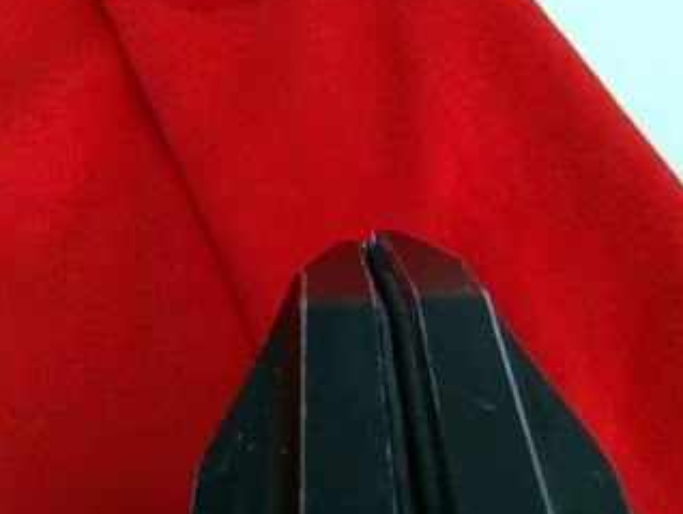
depth at the surface at (114, 22) (cm) = 12.7
depth to the surface at (190, 149) (cm) = 11.3
the surface at (222, 31) z-depth (cm) = 12.3
